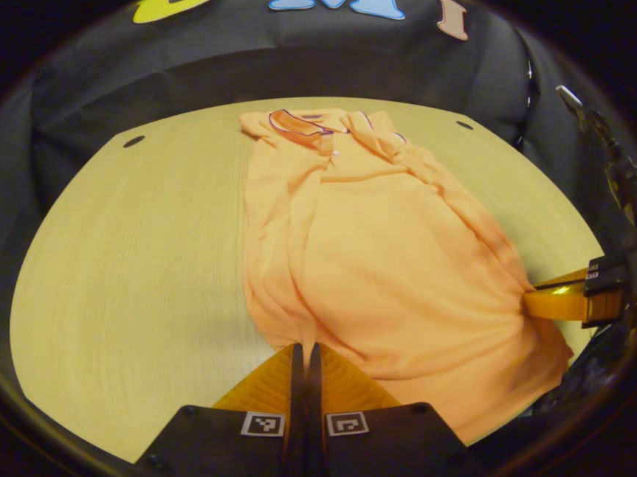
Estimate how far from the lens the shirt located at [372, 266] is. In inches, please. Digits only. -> 7.3
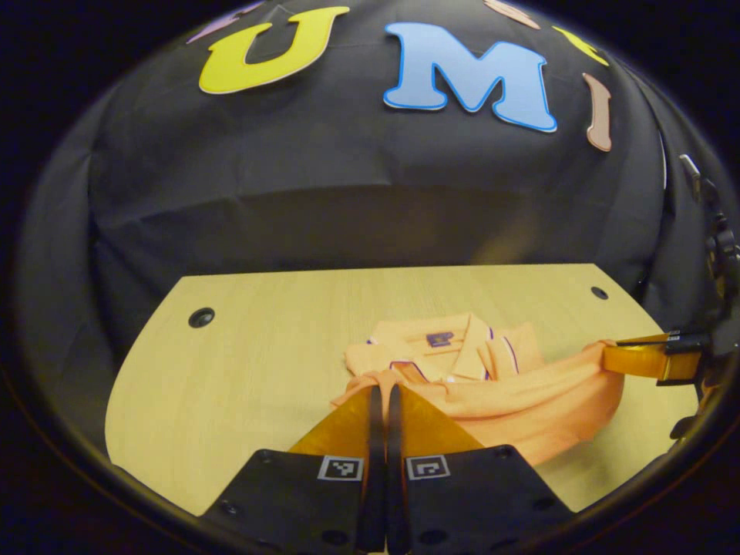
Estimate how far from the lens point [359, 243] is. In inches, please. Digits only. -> 19.7
